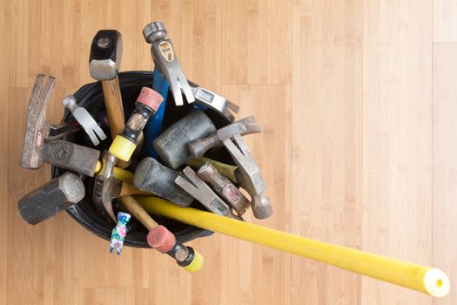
Q1. Is the breadth of the black bucket smaller than 0.14 m? (yes/no)
A1. No

Q2. What depth would a depth sensor at the camera report for the sledgehammer?
A2. Approximately 1.36 m

Q3. Compute the depth of the rubber mallet located at (164, 238) in camera coordinates.
A3. Approximately 1.56 m

